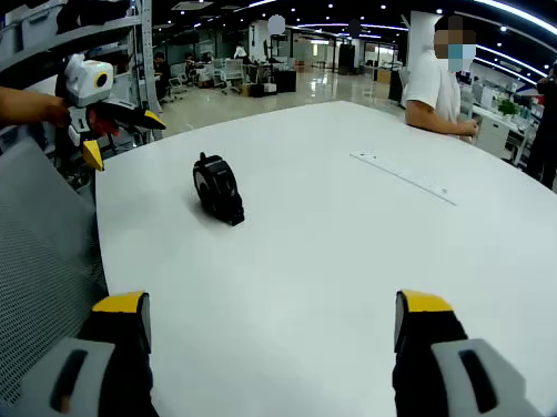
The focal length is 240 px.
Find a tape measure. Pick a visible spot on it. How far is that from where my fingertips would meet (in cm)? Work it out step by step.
Where the fingertips would meet: pixel (280, 291), depth ≈ 12.5 cm
Tape measure: pixel (219, 187), depth ≈ 33.6 cm
Ahead = object depth − fingertip depth = 33.6 − 12.5 = 21.1 cm
Right of the fingertips ≈ -8.4 cm
Down from the fingertips ≈ -5.7 cm
Total distance = √(ahead² + right² + down²) = √(21.1² + (-8.4)² + (-5.7)²) = 23.4 cm
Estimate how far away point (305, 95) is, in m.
4.19
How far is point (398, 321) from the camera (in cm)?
8.8
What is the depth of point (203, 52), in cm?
514.6
